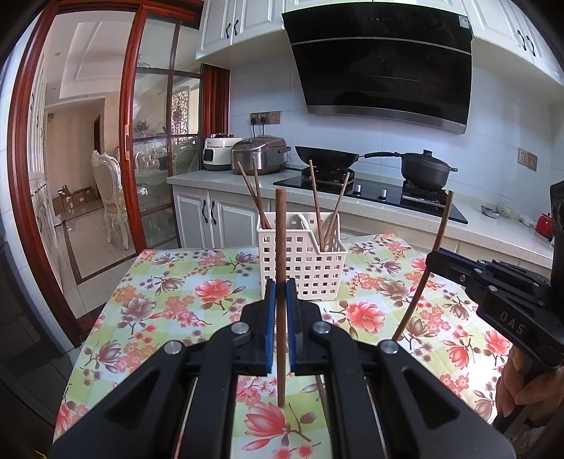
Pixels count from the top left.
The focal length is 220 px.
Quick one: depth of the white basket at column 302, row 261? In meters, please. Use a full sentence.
The estimated depth of the white basket at column 302, row 261 from the camera is 0.350 meters.
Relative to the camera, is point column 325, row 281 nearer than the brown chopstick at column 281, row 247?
Nope
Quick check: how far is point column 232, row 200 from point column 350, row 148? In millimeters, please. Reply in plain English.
Straight-line distance, point column 232, row 200 to point column 350, row 148: 742 millimeters.
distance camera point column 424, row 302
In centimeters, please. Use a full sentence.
The distance between the lens and point column 424, row 302 is 36.9 centimeters.
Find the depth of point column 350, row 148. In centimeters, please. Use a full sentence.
In camera coordinates, point column 350, row 148 has a depth of 117.1 centimeters.
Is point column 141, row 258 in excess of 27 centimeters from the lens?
Yep
